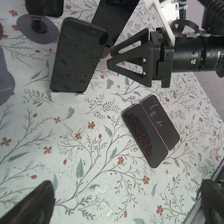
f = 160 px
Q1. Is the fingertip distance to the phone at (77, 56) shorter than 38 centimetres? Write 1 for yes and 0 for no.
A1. 1

